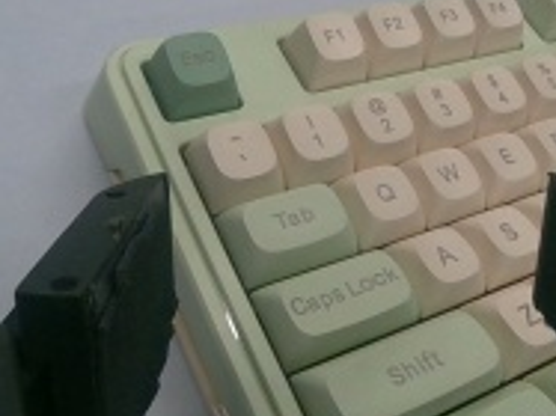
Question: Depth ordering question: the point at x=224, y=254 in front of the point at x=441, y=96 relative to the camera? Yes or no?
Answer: yes

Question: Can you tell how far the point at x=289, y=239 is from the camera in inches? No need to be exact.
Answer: 5

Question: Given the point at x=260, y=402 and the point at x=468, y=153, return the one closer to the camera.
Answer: point at x=260, y=402

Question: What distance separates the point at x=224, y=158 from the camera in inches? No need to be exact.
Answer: 5

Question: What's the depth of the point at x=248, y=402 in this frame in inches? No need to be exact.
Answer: 5

